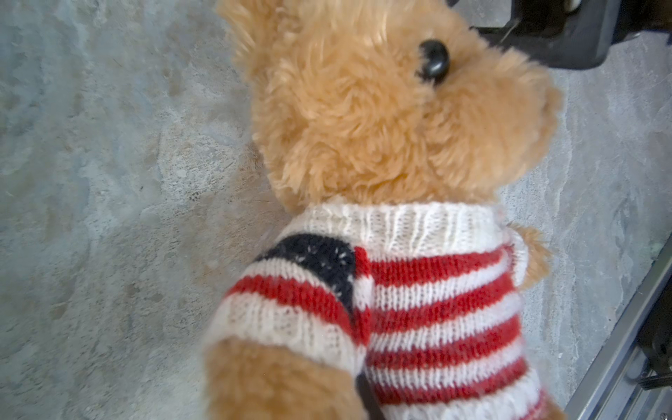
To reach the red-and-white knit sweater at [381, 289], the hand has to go right.
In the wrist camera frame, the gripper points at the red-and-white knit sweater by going up.
